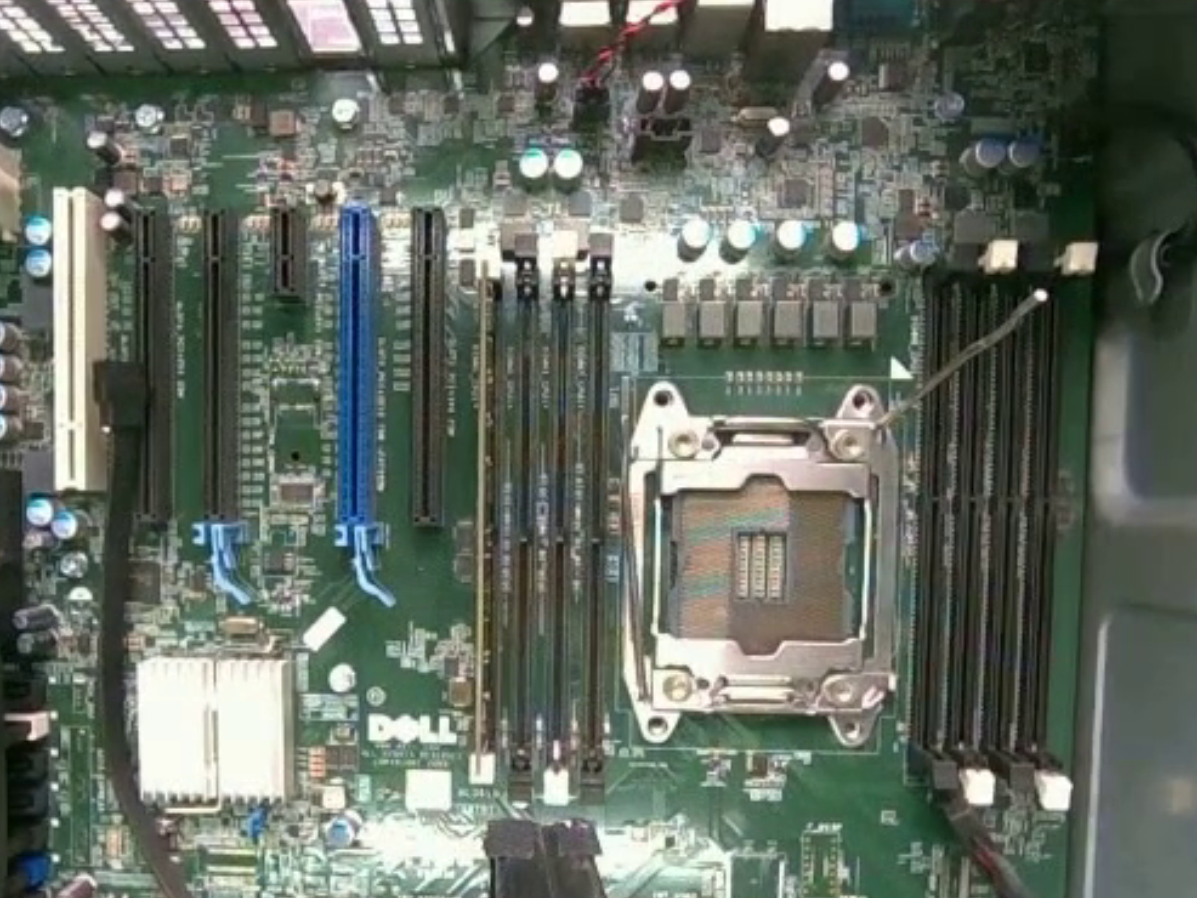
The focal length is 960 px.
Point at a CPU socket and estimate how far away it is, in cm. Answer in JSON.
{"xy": [761, 532], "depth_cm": 27.5}
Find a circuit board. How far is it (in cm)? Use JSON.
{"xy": [749, 819], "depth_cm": 28.2}
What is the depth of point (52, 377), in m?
0.289
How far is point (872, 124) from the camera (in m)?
0.270
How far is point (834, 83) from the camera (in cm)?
26.2
